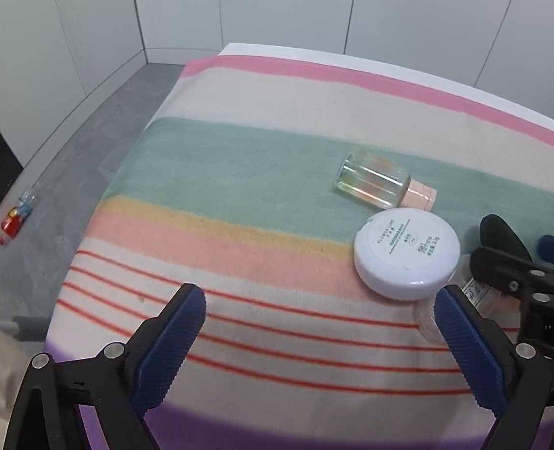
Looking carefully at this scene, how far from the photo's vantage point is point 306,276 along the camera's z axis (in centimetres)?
15.6

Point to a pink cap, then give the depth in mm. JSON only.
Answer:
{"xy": [419, 196], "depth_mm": 157}

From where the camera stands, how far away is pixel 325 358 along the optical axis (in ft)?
0.438

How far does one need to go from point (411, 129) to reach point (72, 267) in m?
0.272

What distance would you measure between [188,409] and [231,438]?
24mm

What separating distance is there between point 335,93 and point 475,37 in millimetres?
806

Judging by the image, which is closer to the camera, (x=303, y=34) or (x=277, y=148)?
(x=277, y=148)

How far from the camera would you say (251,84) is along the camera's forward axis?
0.816 feet

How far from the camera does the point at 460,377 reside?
12.1 centimetres

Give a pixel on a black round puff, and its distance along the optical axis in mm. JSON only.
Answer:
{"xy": [499, 234], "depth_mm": 138}

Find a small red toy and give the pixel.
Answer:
(11, 219)

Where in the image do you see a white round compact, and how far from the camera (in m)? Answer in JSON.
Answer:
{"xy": [406, 259], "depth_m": 0.132}

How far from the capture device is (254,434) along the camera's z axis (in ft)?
0.376

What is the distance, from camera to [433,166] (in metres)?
0.196

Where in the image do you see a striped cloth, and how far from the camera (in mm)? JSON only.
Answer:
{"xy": [272, 147], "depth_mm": 205}

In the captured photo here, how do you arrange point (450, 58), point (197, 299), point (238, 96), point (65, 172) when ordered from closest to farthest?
point (197, 299) < point (238, 96) < point (450, 58) < point (65, 172)

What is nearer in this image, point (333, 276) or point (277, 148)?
point (333, 276)

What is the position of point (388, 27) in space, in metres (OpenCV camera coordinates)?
(0.328, -0.613, 0.731)

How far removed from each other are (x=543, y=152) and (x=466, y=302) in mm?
261

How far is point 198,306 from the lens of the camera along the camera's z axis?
0.111m

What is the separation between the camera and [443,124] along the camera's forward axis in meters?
0.223

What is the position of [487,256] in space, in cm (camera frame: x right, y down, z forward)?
(11.0, 1.9, 12.9)
